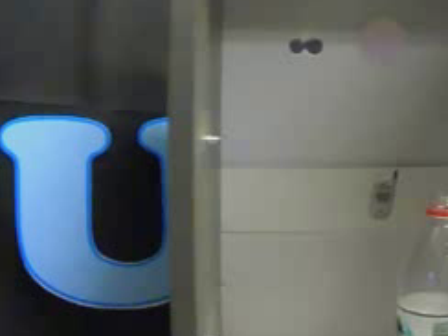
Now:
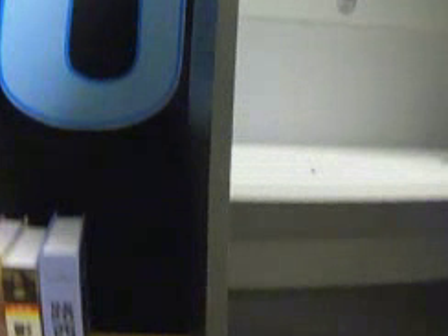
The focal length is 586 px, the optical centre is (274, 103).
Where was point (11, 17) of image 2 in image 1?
[29, 201]
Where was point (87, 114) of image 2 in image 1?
[117, 294]
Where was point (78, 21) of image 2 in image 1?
[98, 202]
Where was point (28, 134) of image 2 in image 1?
[59, 317]
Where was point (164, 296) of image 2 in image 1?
out of view
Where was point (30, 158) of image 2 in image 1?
out of view
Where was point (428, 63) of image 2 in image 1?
out of view
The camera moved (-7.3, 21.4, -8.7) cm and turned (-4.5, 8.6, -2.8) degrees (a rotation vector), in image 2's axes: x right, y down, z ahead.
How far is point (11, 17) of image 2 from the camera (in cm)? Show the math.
In image 1: (29, 201)
Lens distortion: too large to triangulate
Depth by eye ≈ 78.2 cm
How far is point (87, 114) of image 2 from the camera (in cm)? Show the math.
In image 1: (117, 294)
Lens distortion: too large to triangulate
Depth by eye ≈ 80.9 cm
